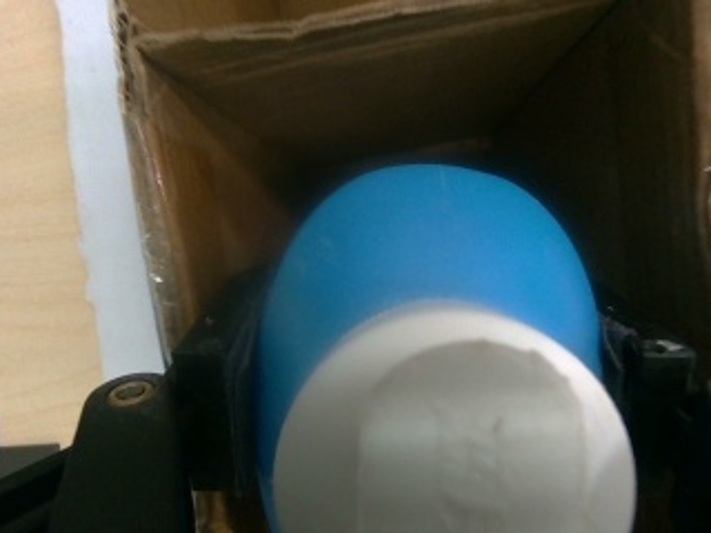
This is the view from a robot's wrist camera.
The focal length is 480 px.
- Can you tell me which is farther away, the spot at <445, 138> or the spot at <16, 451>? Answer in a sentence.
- Of the spot at <445, 138> and the spot at <16, 451>, the more remote from the camera is the spot at <16, 451>.
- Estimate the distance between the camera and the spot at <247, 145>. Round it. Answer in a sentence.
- Looking through the camera, the spot at <247, 145> is about 14 cm away.
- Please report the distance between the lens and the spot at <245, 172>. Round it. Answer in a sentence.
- By my estimate, the spot at <245, 172> is 13 cm from the camera.
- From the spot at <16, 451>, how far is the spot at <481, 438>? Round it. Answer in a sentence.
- The segment joining the spot at <16, 451> and the spot at <481, 438> has a length of 34 cm.
